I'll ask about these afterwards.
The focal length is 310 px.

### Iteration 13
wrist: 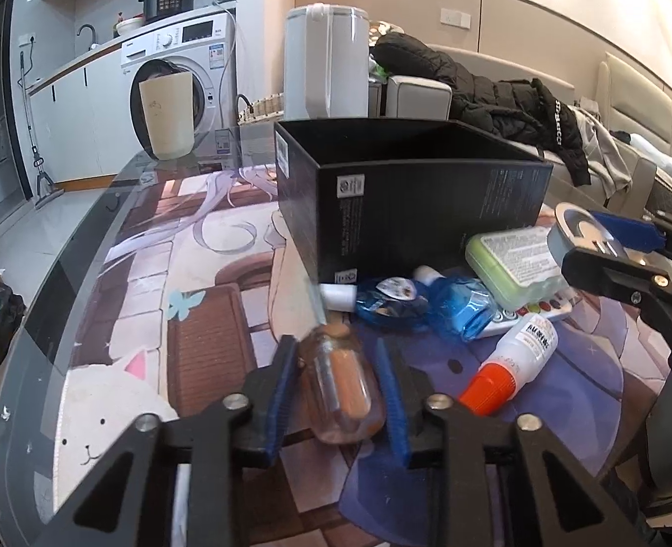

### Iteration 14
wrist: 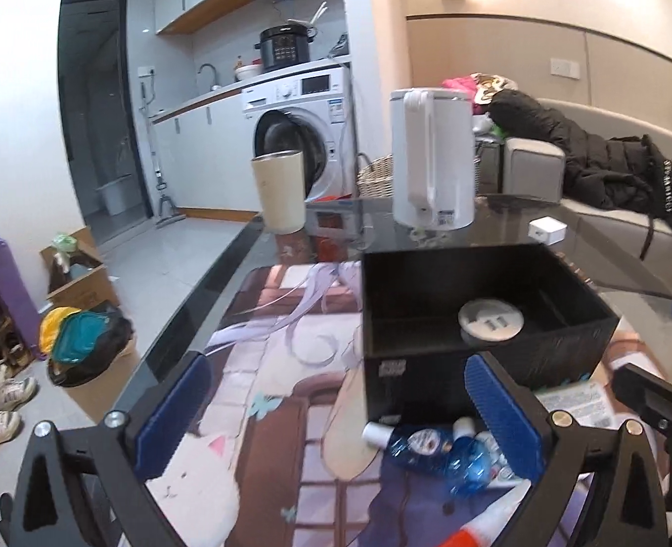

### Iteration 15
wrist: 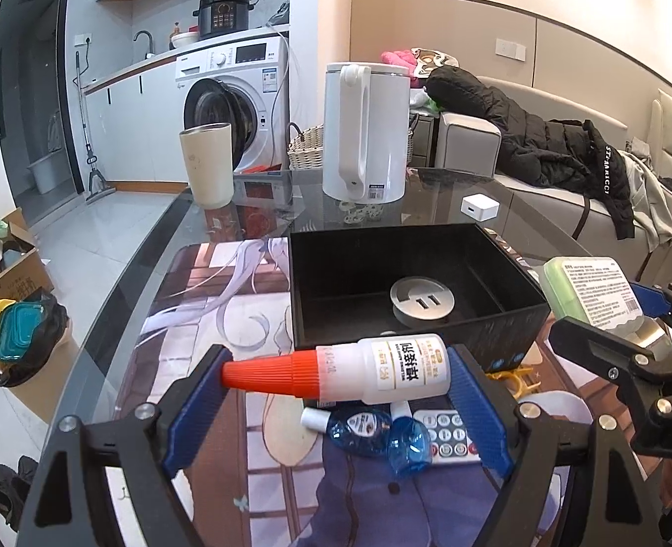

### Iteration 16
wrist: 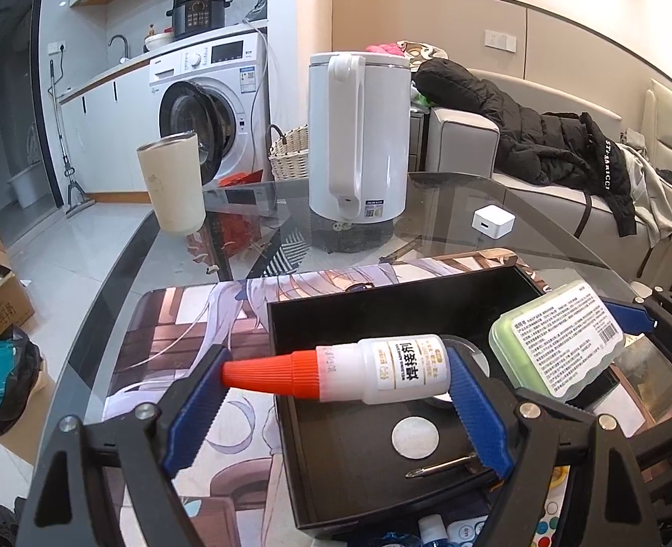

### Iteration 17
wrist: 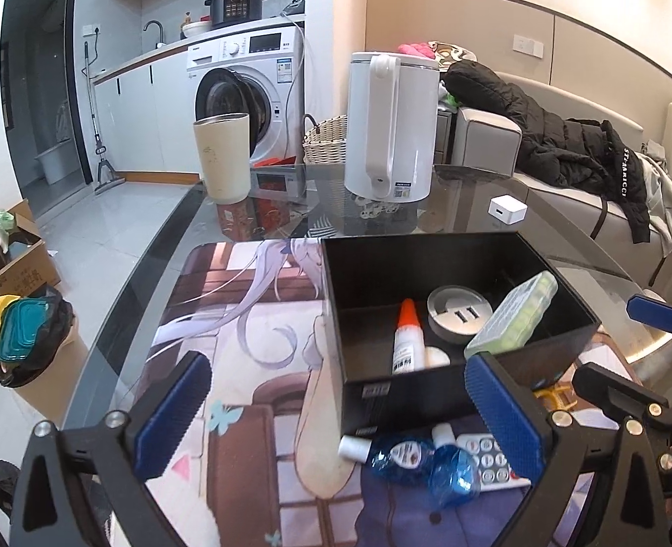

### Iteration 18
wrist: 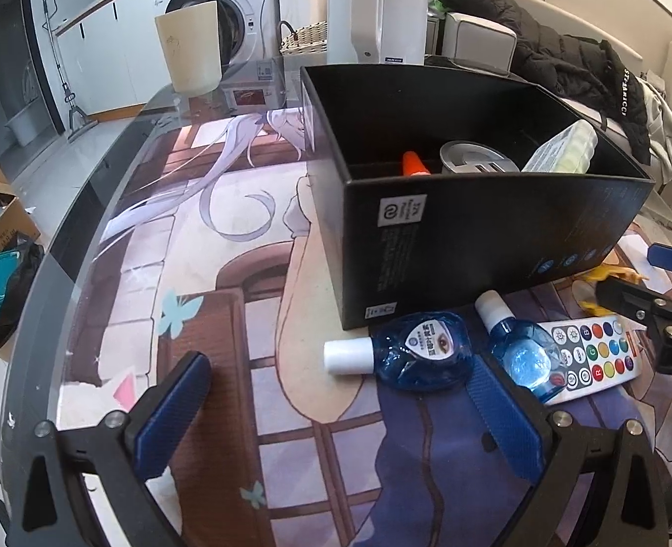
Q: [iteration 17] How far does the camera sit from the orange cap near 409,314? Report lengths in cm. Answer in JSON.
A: {"answer_cm": 23.0}
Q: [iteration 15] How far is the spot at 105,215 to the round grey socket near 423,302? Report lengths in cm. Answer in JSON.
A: {"answer_cm": 205.7}
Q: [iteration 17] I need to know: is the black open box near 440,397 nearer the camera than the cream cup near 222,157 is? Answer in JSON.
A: {"answer": true}
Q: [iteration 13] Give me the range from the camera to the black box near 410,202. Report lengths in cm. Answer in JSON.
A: {"answer_cm": 14.3}
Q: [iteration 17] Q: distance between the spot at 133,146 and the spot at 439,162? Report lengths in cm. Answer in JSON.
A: {"answer_cm": 193.0}
